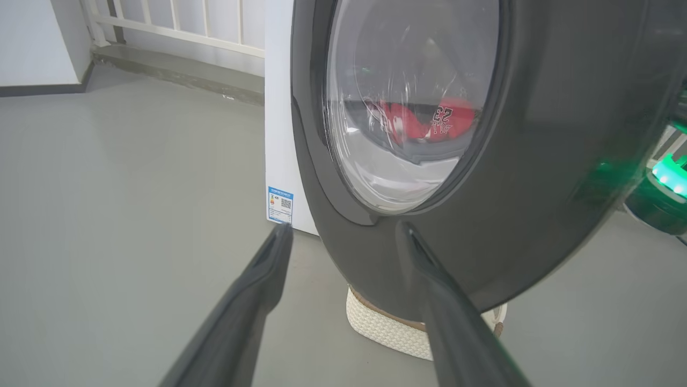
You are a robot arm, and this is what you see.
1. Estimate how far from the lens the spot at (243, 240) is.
703 mm
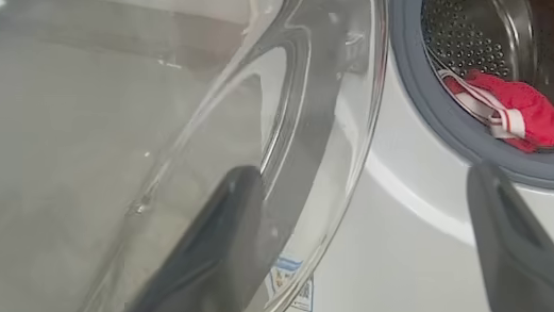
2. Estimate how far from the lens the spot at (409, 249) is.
572 mm
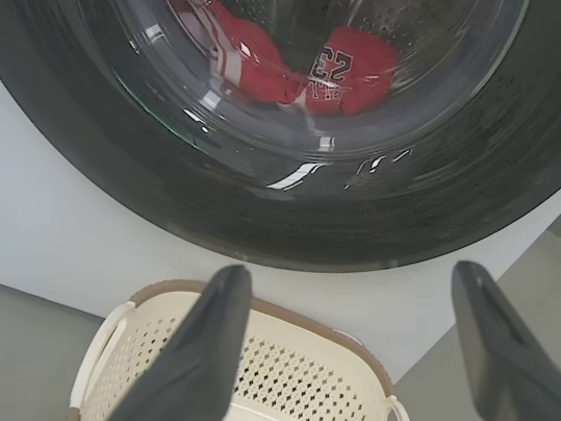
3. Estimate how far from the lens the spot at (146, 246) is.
541 mm
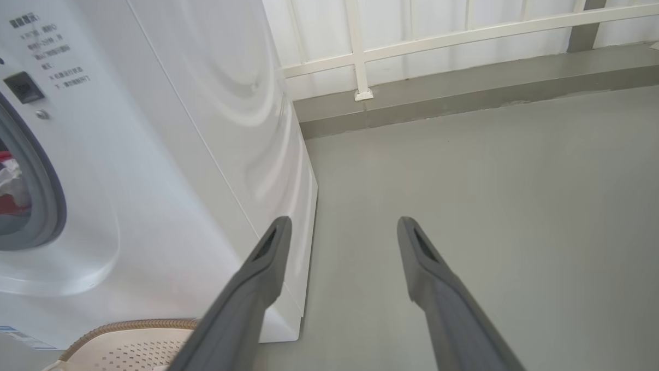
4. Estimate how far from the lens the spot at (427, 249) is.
88 mm
